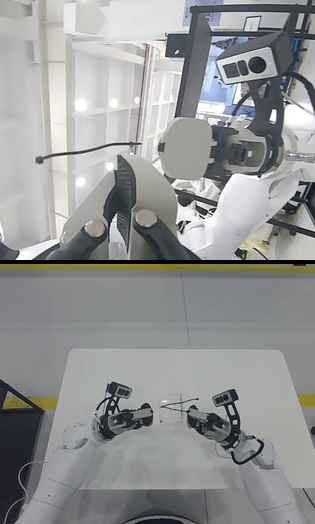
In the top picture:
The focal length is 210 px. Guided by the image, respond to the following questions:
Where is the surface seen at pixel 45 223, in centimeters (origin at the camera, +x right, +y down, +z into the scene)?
(-216.4, 182.8, 364.7)

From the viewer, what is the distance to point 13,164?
302.4cm

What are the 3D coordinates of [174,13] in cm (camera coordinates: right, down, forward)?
(22.2, -159.4, 322.0)

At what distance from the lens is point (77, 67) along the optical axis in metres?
3.511

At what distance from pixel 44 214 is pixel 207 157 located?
4369mm

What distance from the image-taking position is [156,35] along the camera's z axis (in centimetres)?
336.0

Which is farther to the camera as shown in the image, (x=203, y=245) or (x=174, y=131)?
(x=203, y=245)

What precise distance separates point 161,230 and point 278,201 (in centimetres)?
35.9

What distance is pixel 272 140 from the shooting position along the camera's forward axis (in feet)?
0.878

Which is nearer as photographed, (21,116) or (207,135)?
(207,135)

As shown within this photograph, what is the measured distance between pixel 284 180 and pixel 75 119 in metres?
3.659

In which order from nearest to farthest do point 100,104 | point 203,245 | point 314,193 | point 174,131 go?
point 174,131, point 203,245, point 314,193, point 100,104

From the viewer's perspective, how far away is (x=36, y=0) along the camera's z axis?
119.48 inches

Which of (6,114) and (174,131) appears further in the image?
(6,114)

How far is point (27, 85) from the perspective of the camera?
3127mm

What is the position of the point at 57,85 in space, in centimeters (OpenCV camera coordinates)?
(-154.9, -66.2, 319.0)

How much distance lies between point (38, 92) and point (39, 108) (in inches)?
10.13

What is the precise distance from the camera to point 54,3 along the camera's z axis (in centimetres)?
300.1

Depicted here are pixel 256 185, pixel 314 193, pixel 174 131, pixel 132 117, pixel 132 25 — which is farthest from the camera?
pixel 132 117

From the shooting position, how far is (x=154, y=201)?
0.296 ft

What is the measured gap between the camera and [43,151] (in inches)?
136.38

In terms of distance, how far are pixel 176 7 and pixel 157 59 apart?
1436 millimetres

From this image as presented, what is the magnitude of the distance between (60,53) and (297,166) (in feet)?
11.273
